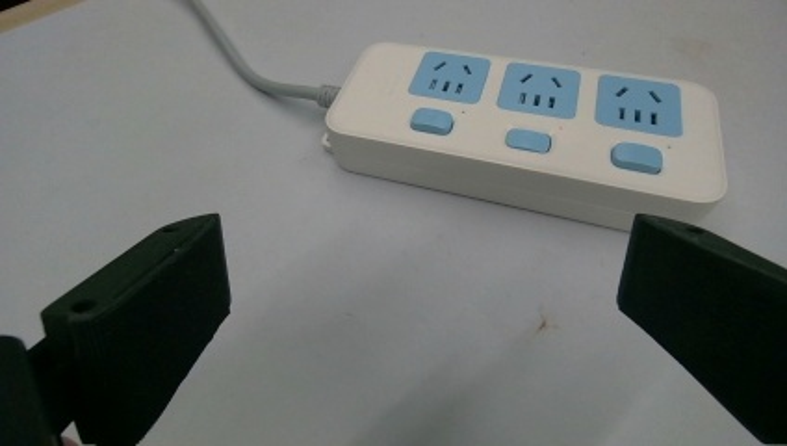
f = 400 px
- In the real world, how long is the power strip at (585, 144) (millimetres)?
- A ruler laid along the power strip at (585, 144) would read about 166 mm.
